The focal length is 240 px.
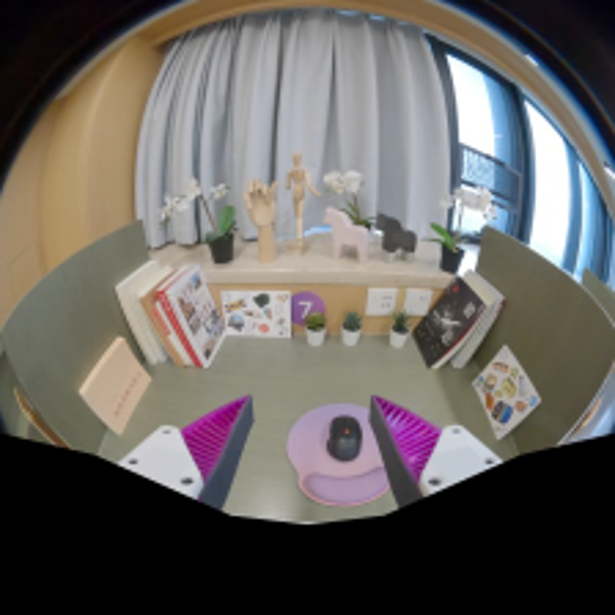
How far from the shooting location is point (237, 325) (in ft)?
2.406

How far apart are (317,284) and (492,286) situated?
1.691ft

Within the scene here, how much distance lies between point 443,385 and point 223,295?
686 mm

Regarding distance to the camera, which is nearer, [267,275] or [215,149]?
[267,275]

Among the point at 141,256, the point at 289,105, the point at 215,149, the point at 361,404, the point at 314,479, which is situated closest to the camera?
the point at 314,479

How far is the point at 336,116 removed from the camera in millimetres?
753

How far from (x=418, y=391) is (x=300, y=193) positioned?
0.672 metres

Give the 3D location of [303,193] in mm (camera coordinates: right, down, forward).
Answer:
(-15, -363, 712)

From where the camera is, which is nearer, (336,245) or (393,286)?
(393,286)

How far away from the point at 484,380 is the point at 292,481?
544 millimetres

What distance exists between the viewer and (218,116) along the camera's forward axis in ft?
2.323

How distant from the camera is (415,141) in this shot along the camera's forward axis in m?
0.730

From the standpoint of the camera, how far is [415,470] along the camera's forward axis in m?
0.072

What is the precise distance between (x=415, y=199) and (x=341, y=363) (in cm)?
73.9

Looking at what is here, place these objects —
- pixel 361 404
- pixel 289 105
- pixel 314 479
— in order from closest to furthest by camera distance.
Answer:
pixel 314 479 < pixel 361 404 < pixel 289 105

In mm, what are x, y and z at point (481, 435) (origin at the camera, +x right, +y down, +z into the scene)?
(418, 309, 392)

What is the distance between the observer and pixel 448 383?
558mm

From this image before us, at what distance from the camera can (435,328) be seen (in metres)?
0.647

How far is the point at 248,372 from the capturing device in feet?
2.017

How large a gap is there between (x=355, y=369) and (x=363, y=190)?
26.35 inches

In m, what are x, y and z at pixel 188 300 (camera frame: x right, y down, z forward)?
(-0.312, -0.016, 0.571)

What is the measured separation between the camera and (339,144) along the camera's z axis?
809 millimetres

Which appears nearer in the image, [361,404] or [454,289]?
[361,404]
